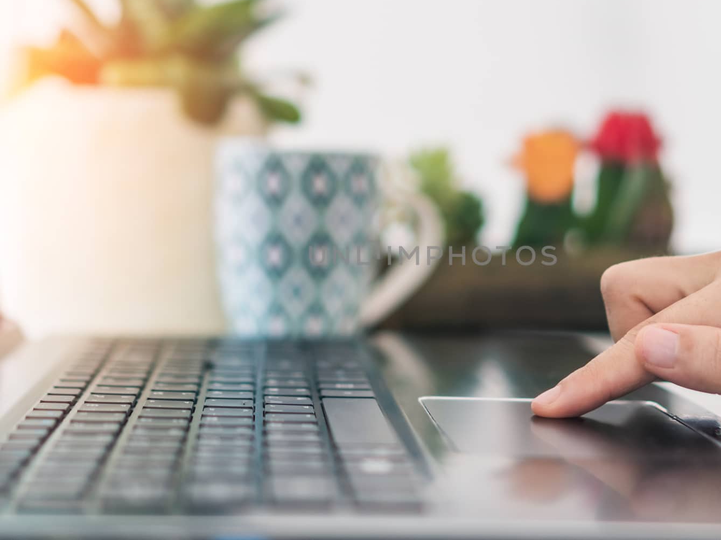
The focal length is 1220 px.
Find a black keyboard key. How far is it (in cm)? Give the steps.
Pixel: (51, 505)
Edge pixels: (18, 505), (84, 505)
Size in the image = 84 - 18 = 66 px
Physical size ≈ 1.6 cm
Distance from the camera = focal length · physical size / size in the image = 1220 · 1.6 / 66 = 29.6 cm
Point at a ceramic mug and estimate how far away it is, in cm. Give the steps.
Pixel: (307, 241)
Edge pixels: (215, 185), (403, 300)
Size in the image = √((403 - 215)² + (300 - 185)²) = 220 px
Physical size ≈ 10.4 cm
Distance from the camera = focal length · physical size / size in the image = 1220 · 10.4 / 220 = 57.7 cm
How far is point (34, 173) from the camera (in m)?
0.585
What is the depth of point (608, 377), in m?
0.383
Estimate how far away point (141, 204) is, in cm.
58.9
